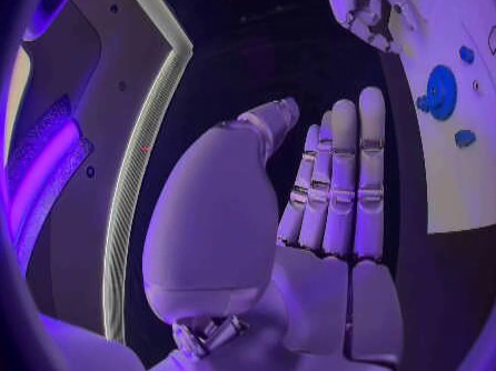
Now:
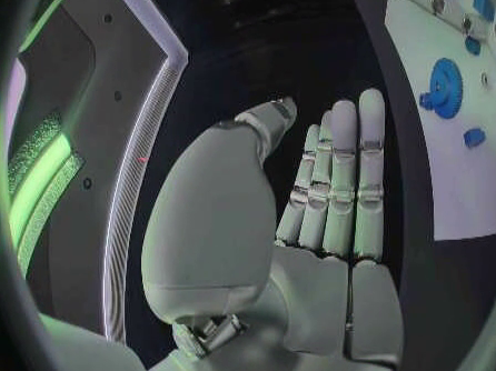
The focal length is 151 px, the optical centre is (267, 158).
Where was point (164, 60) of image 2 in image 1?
[168, 52]
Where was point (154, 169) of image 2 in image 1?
[156, 160]
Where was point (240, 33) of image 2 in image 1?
[246, 28]
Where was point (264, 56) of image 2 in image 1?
[269, 51]
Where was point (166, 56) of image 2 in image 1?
[171, 47]
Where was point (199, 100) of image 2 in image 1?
[204, 93]
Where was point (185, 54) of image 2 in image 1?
[189, 47]
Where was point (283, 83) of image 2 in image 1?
[287, 80]
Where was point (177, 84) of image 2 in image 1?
[181, 76]
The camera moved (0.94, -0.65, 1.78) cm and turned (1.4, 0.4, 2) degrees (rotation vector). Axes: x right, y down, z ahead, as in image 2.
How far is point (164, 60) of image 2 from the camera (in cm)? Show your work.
Match in image 1: (168, 52)
Lens distortion: too large to triangulate
Estimated depth ≈ 136.9 cm
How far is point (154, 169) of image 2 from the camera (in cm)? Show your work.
Match in image 1: (156, 160)
Lens distortion: too large to triangulate
Estimated depth ≈ 105.6 cm
